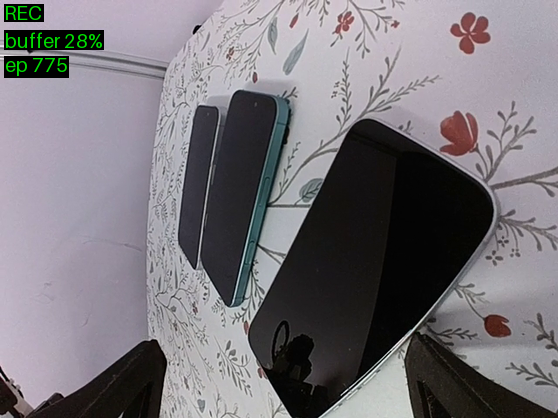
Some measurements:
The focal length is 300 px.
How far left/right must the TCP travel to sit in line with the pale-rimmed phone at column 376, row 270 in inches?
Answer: right: 1.3
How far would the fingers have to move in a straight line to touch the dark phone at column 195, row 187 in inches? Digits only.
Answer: 7.7
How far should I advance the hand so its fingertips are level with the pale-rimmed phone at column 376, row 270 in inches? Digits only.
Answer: 0.9
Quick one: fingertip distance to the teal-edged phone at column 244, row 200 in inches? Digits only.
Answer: 4.3
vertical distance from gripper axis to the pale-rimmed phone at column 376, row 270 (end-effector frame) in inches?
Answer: up: 0.8
